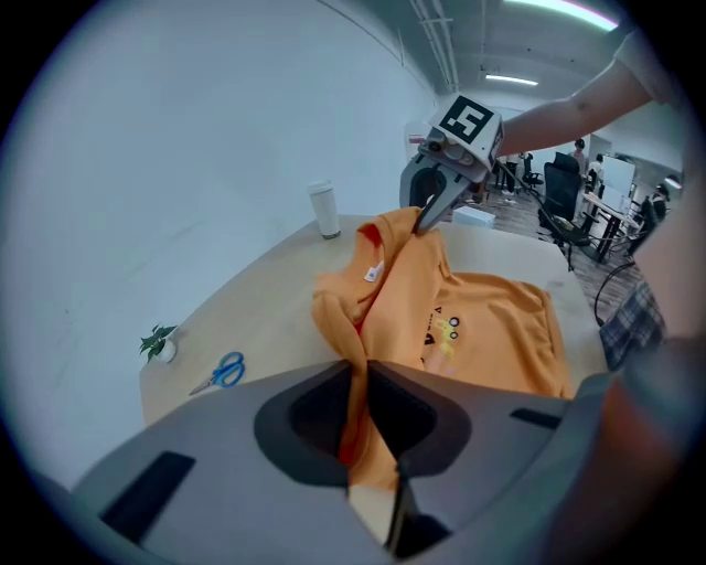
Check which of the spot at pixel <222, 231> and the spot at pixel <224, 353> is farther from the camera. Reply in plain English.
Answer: Measured from the camera, the farther of the spot at pixel <222, 231> and the spot at pixel <224, 353> is the spot at pixel <222, 231>.
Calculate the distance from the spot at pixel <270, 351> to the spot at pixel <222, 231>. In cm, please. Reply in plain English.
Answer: The direct distance between the spot at pixel <270, 351> and the spot at pixel <222, 231> works out to 43.3 centimetres.
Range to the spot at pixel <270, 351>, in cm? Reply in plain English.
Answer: Looking through the camera, the spot at pixel <270, 351> is about 27.6 centimetres away.
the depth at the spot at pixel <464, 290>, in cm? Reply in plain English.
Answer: The depth of the spot at pixel <464, 290> is 28.6 centimetres.
